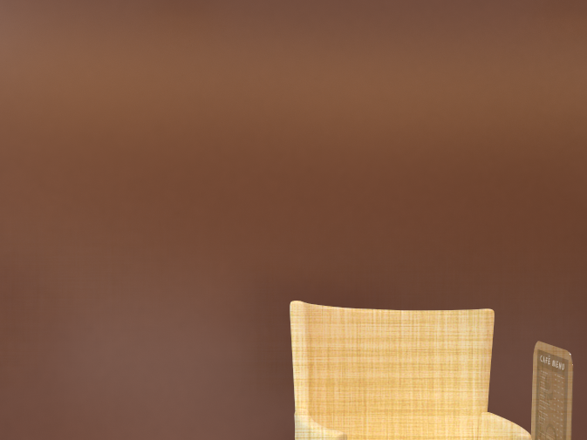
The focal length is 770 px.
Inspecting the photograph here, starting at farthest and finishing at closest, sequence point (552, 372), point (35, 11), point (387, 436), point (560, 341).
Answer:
1. point (560, 341)
2. point (35, 11)
3. point (387, 436)
4. point (552, 372)

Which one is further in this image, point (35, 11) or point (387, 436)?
point (35, 11)

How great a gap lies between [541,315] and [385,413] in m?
1.14

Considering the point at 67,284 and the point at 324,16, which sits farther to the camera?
the point at 324,16

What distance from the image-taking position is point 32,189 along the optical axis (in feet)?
10.9

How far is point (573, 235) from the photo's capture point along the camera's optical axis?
3573mm

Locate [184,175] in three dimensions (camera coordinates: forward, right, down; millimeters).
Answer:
(3471, -493, -201)

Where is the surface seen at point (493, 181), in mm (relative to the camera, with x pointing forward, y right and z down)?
(3597, 912, -178)

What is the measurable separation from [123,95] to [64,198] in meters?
0.53

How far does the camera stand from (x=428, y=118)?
3.60m

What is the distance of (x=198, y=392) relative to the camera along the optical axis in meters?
3.47

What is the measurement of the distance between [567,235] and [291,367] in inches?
54.3

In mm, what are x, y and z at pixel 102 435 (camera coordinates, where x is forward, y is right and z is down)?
(3385, -836, 941)

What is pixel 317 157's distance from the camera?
3561mm

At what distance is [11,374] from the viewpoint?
330cm

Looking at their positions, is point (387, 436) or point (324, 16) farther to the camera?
point (324, 16)

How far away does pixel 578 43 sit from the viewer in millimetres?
3596

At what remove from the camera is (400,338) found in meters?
2.82

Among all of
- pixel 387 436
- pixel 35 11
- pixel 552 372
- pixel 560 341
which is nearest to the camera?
pixel 552 372

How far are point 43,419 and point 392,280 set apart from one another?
5.44ft

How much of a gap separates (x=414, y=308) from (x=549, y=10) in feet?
4.96

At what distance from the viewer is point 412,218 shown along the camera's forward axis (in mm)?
3588

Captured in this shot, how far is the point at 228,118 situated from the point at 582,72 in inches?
64.1
